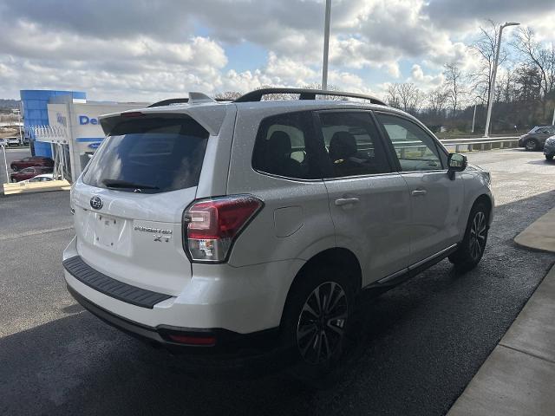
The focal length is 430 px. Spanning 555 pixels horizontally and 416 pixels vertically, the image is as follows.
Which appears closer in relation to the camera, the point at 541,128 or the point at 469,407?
the point at 469,407

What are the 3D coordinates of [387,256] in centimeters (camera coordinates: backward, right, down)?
(-338, 86, 38)

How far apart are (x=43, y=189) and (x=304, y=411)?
40.8 feet

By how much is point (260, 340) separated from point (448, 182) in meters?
2.66

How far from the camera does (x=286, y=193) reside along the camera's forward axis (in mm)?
2520

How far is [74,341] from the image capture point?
11.3 feet

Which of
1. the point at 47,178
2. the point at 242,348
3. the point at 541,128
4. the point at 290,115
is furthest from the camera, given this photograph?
the point at 541,128

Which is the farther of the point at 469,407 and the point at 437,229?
the point at 437,229

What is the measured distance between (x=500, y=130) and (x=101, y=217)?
64033 millimetres

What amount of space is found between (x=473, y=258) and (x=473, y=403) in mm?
2615

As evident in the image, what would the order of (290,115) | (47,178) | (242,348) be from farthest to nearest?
(47,178), (290,115), (242,348)

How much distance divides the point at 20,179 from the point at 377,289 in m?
27.4

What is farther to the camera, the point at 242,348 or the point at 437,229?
the point at 437,229

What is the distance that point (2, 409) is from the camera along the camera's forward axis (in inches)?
103

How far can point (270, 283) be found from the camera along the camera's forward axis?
93.7 inches

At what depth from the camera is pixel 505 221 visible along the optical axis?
25.1 ft

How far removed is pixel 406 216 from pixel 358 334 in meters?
1.04

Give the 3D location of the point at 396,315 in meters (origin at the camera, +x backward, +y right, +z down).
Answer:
(-3.91, 1.09, 0.99)

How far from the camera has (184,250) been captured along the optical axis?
229cm

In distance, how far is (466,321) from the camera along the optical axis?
12.3 ft

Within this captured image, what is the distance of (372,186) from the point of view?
10.3ft

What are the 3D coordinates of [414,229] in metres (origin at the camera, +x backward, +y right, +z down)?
(-3.66, 1.17, 0.18)

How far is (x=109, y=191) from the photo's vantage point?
8.99 ft
